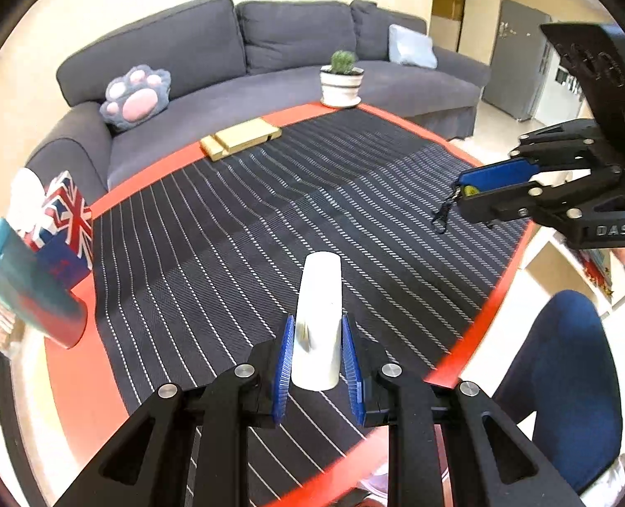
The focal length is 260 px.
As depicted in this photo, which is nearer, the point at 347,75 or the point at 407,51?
the point at 347,75

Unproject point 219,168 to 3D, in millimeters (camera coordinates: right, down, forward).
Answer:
(-141, -129, 354)

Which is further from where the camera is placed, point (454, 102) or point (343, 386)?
point (454, 102)

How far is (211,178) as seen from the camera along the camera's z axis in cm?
33.8

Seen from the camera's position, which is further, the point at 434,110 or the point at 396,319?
the point at 434,110

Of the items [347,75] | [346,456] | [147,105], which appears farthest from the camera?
[147,105]

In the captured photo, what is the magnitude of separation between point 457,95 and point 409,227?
1.39 metres

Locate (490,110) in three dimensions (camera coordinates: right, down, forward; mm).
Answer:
(2151, -1770, 2172)

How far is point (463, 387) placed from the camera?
0.06 meters

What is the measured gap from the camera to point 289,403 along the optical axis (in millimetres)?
167

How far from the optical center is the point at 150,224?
0.28 metres

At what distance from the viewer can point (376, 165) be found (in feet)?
1.14

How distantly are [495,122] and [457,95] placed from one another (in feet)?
4.67

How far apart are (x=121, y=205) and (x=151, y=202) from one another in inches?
2.70

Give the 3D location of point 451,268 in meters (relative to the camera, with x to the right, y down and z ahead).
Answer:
(0.147, 0.015, 0.241)

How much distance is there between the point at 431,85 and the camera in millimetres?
950

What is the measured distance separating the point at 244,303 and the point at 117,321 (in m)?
0.14

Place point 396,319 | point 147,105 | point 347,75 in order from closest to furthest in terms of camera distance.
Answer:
point 396,319, point 347,75, point 147,105

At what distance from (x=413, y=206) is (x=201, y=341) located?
28.2cm

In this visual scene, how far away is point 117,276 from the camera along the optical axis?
0.24 m

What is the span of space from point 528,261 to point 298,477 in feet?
3.58

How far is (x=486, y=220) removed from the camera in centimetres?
12.1

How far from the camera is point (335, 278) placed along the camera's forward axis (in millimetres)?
133
